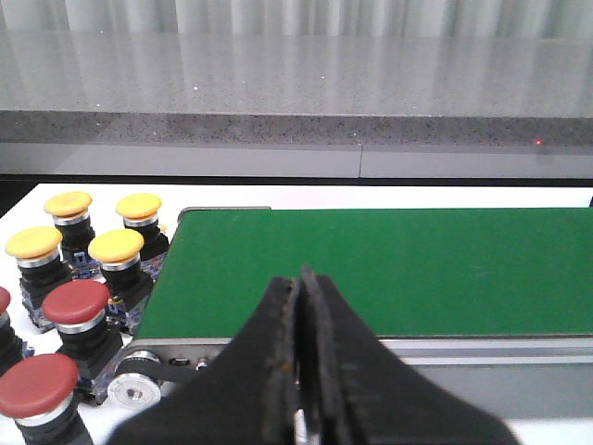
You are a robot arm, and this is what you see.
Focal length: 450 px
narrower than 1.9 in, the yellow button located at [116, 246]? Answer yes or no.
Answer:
yes
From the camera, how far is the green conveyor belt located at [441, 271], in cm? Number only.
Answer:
32.3
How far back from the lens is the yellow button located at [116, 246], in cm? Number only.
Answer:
33.8
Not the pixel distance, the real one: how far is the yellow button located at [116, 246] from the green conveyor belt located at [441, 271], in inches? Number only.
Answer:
9.3
